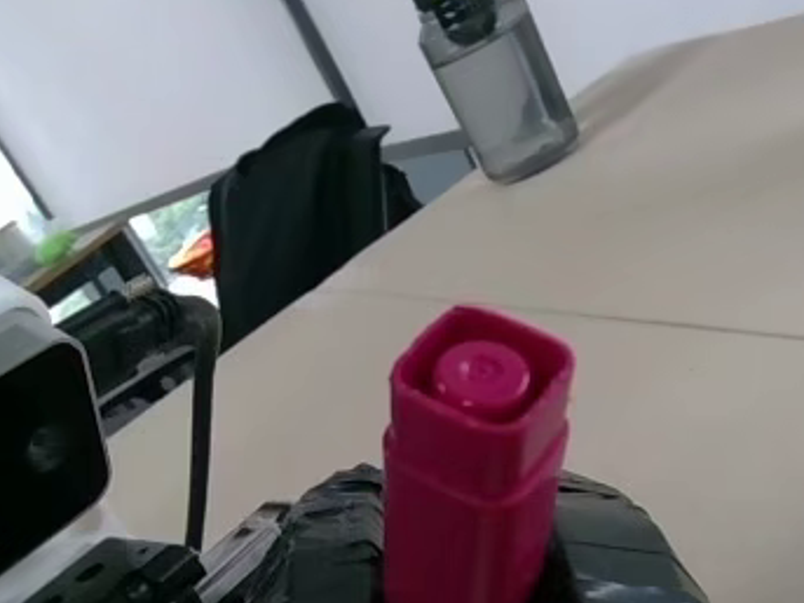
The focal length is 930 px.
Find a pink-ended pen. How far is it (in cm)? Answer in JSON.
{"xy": [472, 470], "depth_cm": 6.0}
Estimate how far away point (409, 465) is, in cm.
6.3
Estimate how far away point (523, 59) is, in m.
0.658
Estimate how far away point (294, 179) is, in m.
0.995
